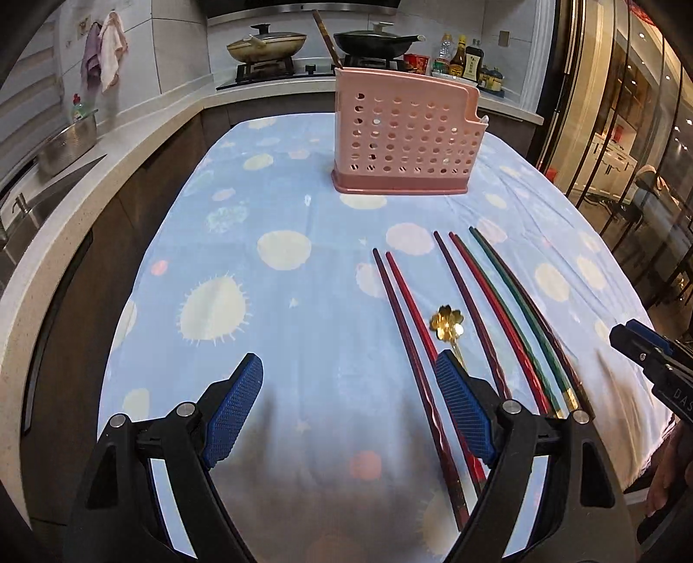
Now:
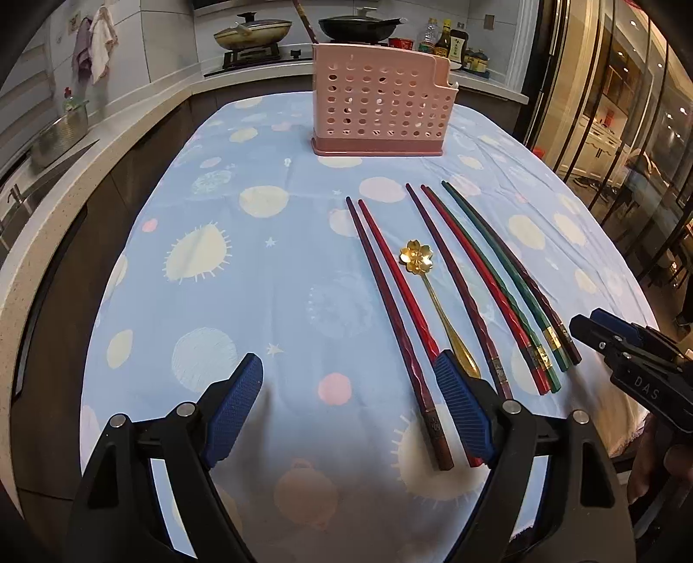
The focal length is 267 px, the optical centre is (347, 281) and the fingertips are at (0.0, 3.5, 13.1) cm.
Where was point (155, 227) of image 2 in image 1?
[165, 271]
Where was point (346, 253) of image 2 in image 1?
[375, 318]
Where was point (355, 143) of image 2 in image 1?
[380, 180]
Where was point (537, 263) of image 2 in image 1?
[561, 318]
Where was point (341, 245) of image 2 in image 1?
[369, 309]
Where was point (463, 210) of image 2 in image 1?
[491, 262]
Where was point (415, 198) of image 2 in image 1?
[444, 248]
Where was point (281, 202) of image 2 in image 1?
[303, 253]
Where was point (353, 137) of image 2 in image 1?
[378, 174]
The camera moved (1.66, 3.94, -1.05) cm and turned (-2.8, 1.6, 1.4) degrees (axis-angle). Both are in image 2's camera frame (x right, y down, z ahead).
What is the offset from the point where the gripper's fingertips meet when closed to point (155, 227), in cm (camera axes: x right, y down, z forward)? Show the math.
Match in image 1: (165, 271)
Lens distortion: too large to triangulate
Estimated depth: about 22.0 cm
Right of the camera: about -19.8 cm
Down from the camera: about -5.5 cm
From the fingertips = (right, down, depth) - fingertips = (-19.8, -5.5, 22.0) - (0.0, 3.5, 13.1) = (-19.8, -9.0, 8.9) cm
Between the fingers? no
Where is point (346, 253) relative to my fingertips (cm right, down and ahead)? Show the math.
Match in image 1: (375, 318)
Lens distortion: small
Corrected for the turn = (375, 318) rotated by (2.8, -1.6, -1.4) degrees = (368, 304)
Disparity in y = 304 - 253 = 51 px
Pixels from centre = 304 - 281 = 23 px
Depth = (focal length * move down - pixels from centre * move ahead) / disparity = (267 * 3.94 - 23 * (-1.05)) / 51 = (1051.98 - (-24.15)) / 51 = 1076.13 / 51 = 21.1 cm
Right of the camera = (x - centre x) * depth / focal length = (346 - 347) * 21.1 / 267 = -0.1 cm
Down from the camera = (y - centre y) * depth / focal length = (253 - 281) * 21.1 / 267 = -2.2 cm
From the fingertips = (right, down, depth) - fingertips = (-0.1, -2.2, 21.1) - (0.0, 3.5, 13.1) = (-0.1, -5.7, 8.0) cm
Between the fingers? no
